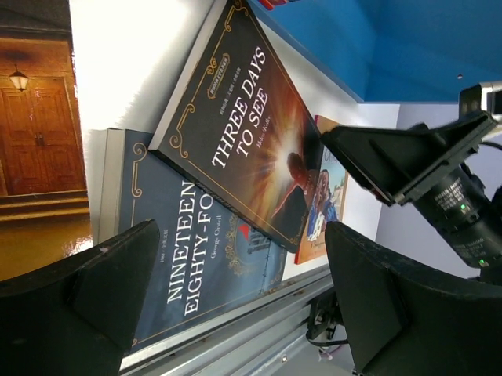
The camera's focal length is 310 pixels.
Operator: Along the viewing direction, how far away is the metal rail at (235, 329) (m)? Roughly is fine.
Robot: 0.33 metres.
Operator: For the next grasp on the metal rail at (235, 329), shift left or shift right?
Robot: Left.
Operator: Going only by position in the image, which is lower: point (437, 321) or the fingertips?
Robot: Point (437, 321).
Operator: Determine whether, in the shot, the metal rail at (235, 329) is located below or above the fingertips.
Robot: Below.
